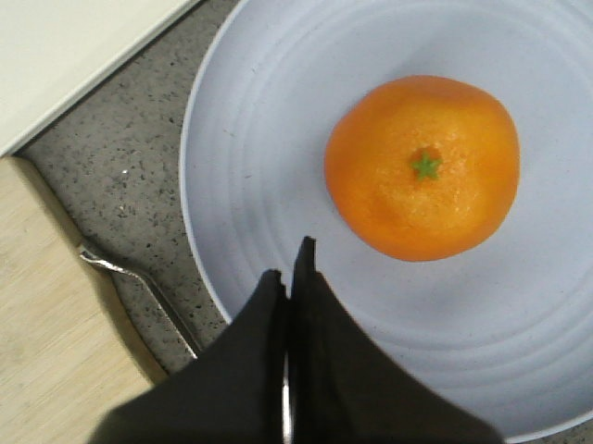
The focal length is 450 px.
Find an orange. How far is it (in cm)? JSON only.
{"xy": [422, 156], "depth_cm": 16.0}
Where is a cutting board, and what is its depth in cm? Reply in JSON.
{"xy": [75, 358], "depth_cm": 21.5}
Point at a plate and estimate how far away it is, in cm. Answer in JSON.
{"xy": [488, 323], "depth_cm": 21.0}
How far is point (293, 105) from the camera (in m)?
0.23
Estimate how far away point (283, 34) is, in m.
0.22
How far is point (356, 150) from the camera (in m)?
0.17
